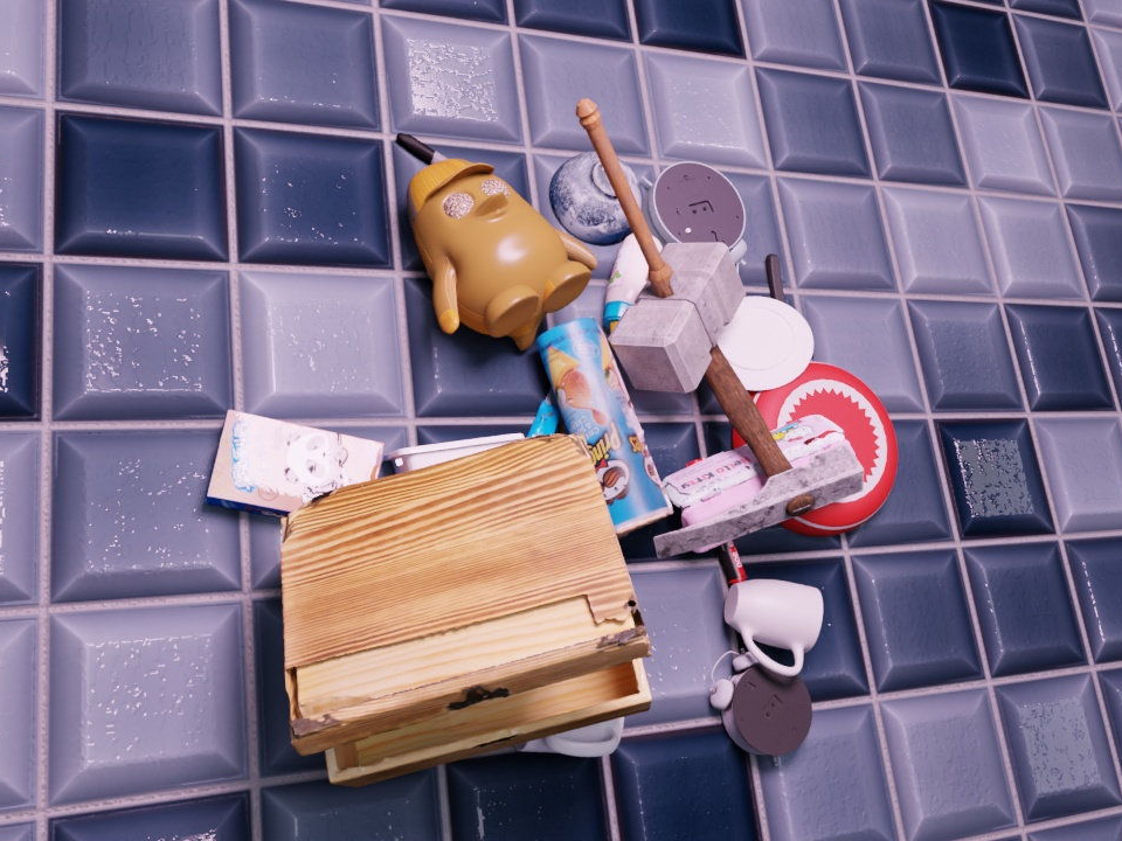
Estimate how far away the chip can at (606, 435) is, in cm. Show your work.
Opposite edges: (563, 323), (640, 527)
Actual span parallel to the image plane ≈ 23.2 cm
Span in the image = √((640 - 563)² + (527 - 323)²) = 218 px
Focal length ≈ 1070 px
Depth = focal length · actual span / span in the image = 1070 · 23.2 / 218 = 113.9 cm
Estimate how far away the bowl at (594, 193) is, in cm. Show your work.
Opposite edges: (568, 158), (608, 245)
Actual span parallel to the image plane ≈ 11.0 cm
Span in the image = √((608 - 568)² + (245 - 158)²) = 96 px
Depth = focal length · actual span / span in the image = 1070 · 11.0 / 96 = 122.6 cm
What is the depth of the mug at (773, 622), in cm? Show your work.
Opposite edges: (724, 620), (823, 620)
Actual span parallel to the image plane ≈ 10.5 cm
Span in the image = 823 - 724 = 99 px
Depth = focal length · actual span / span in the image = 1070 · 10.5 / 99 = 113.5 cm
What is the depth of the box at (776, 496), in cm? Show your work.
Opposite edges: (654, 540), (860, 464)
Actual span parallel to the image plane ≈ 23.8 cm
Span in the image = √((860 - 654)² + (540 - 464)²) = 220 px
Depth = focal length · actual span / span in the image = 1070 · 23.8 / 220 = 115.8 cm
